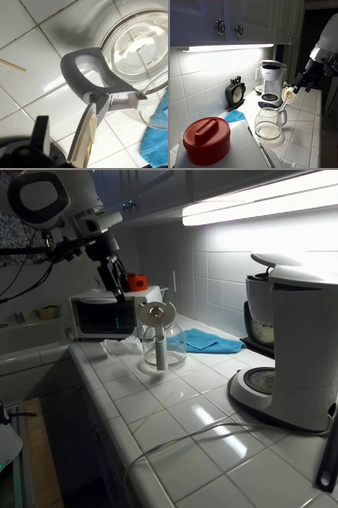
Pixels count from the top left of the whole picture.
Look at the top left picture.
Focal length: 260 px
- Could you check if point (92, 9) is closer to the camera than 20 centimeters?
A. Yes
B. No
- B. No
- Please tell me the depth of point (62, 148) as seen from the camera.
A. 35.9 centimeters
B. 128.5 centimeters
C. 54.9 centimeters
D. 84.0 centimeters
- C. 54.9 centimeters
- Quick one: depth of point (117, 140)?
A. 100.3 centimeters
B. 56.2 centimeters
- B. 56.2 centimeters
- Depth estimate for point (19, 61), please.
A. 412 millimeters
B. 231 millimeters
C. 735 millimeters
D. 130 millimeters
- A. 412 millimeters
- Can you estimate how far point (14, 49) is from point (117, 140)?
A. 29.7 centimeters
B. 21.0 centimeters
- A. 29.7 centimeters
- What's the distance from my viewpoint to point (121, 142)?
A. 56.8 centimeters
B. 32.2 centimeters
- A. 56.8 centimeters
